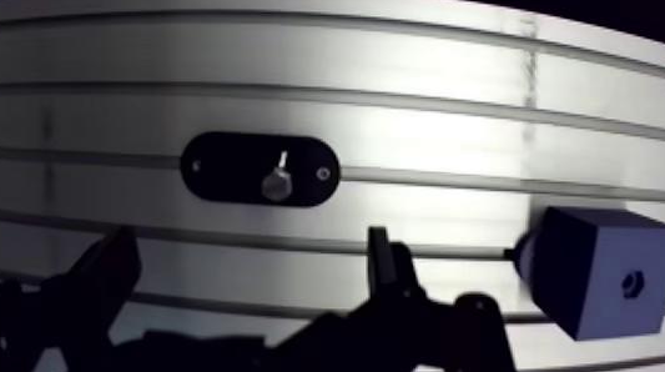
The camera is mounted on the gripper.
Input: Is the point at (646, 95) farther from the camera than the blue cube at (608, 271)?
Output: yep
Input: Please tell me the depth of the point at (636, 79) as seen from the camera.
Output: 12.1 in
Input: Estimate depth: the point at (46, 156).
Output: 12.3 in
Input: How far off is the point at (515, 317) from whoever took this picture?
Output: 13.3 in
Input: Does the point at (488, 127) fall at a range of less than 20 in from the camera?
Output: yep
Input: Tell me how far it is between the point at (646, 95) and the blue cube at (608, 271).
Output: 6.1 in
